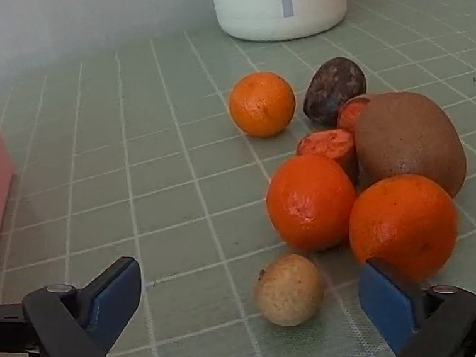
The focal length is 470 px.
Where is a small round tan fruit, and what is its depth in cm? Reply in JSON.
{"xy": [290, 284], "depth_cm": 15.9}
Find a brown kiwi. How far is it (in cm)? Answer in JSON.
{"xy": [402, 131], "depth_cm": 19.6}
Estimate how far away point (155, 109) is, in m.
0.343
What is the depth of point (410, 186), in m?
0.165
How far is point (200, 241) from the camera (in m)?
0.218
